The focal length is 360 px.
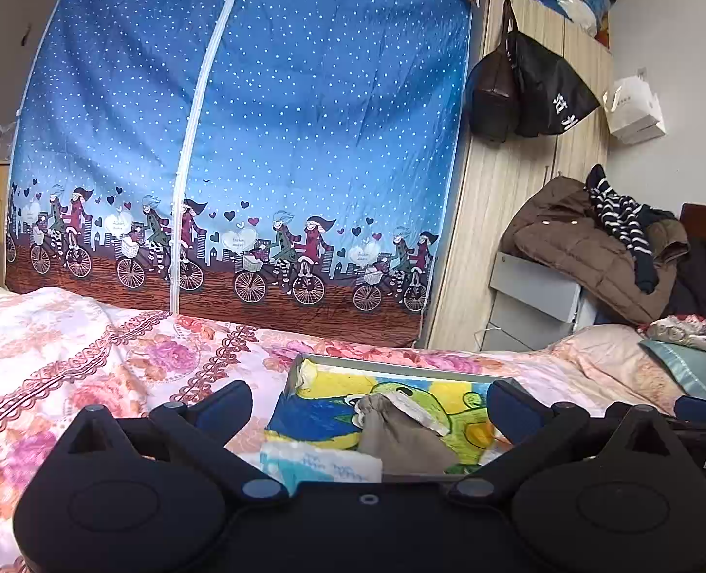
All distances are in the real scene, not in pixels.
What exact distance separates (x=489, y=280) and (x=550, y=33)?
1.057 meters

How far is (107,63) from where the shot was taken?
0.768 m

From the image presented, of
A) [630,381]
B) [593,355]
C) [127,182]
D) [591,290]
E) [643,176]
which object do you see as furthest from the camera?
[643,176]

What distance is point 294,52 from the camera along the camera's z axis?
893 mm

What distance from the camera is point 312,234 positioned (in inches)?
41.19

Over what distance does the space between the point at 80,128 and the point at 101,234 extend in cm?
35.0

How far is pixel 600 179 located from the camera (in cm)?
114.4

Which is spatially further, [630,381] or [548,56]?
[548,56]

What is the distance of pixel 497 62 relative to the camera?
86.8cm

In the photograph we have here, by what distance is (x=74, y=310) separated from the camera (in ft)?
1.675

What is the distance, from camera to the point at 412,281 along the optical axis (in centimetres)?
119.1

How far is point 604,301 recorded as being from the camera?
822 mm

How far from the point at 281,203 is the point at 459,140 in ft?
2.043

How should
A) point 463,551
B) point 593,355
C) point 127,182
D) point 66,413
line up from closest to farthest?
point 463,551 < point 66,413 < point 593,355 < point 127,182

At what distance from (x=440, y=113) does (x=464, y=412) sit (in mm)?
959

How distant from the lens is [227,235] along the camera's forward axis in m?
0.977

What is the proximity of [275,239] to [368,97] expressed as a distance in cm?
51.2

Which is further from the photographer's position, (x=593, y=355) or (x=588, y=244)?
(x=588, y=244)

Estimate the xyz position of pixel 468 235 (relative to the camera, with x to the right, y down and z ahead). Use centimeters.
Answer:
(39.1, -17.7, 119.3)

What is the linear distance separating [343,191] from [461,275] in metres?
0.500

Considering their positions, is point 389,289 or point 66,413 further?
point 389,289

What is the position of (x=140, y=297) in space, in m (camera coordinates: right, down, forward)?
(-0.647, 0.031, 0.973)

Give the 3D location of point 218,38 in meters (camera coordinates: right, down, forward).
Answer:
(-0.399, -0.724, 0.826)
